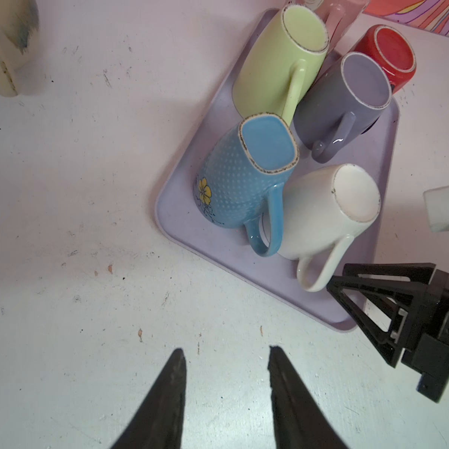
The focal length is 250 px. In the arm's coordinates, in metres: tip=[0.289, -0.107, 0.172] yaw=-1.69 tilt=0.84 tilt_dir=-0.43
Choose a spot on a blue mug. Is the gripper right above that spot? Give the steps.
Blue mug: at (240, 179)
Going straight down, the gripper lands at: (171, 332)
Error right in the image: about 0.035 m
Error up in the image: about 0.112 m
Image right, in the arm's axes = (cos(yaw), sin(yaw)) = (cos(-1.69), sin(-1.69)) = (-0.119, -0.993)
Image up, in the arm's axes = (-sin(yaw), cos(yaw)) = (0.993, -0.119)
Move = error right * image right + error up * image up = 0.035 * (-0.119, -0.993) + 0.112 * (0.993, -0.119) = (0.107, -0.048) m
Goal = tip + move = (0.289, -0.107) + (0.107, -0.048) = (0.396, -0.155) m
Length of the move = sqrt(0.107^2 + (-0.048)^2) = 0.117 m
Lined up (within 0.02 m)? 0.117 >= 0.02, so no
